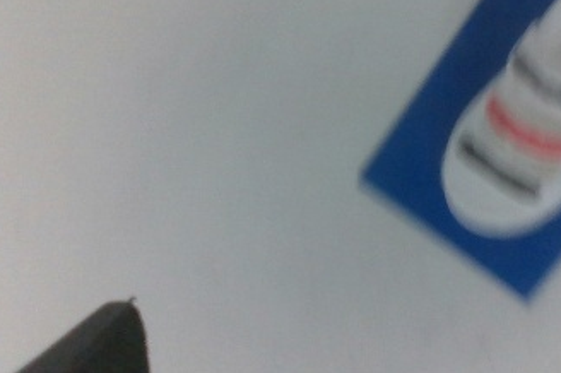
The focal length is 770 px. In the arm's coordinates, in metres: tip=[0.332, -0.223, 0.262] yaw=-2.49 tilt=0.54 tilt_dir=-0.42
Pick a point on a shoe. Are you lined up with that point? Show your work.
Shoe: at (556, 103)
Spot straight below the gripper: (523, 259)
Error right in the picture ≈ 0.020 m
Error up in the picture ≈ 0.061 m
Picture right, in the arm's axes = (cos(yaw), sin(yaw)) = (cos(-2.49), sin(-2.49)) = (-0.795, -0.606)
Picture up, in the arm's axes = (-sin(yaw), cos(yaw)) = (0.606, -0.795)
Move = error right × picture right + error up × picture up = 0.020 × (-0.795, -0.606) + 0.061 × (0.606, -0.795) = (0.021, -0.061) m
New position = tip + move = (0.332, -0.223) + (0.021, -0.061) = (0.353, -0.284) m
Length of the move = √(0.021² + (-0.061)²) = 0.065 m
Lined up (within 0.02 m)? 0.065 ≥ 0.02, so no
